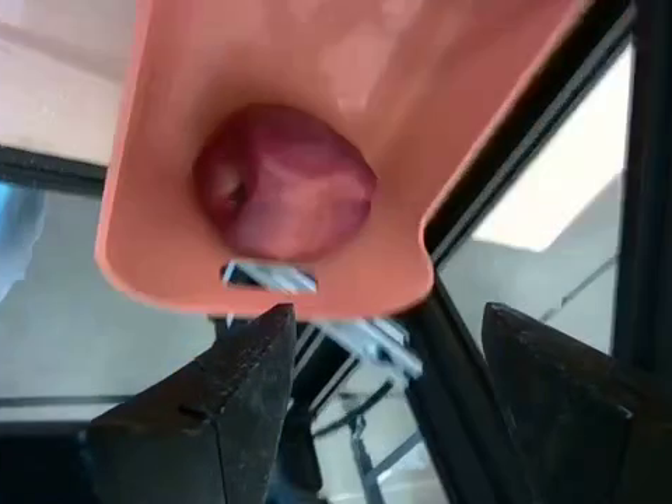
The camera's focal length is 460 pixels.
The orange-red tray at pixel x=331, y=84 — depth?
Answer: 8.7 inches from the camera.
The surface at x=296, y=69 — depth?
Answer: 8.4 inches from the camera.
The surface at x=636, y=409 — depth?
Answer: 2.3 inches from the camera.
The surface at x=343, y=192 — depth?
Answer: 8.6 inches from the camera.
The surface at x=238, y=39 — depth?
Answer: 7.8 inches from the camera.
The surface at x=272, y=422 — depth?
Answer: 3.4 inches from the camera.
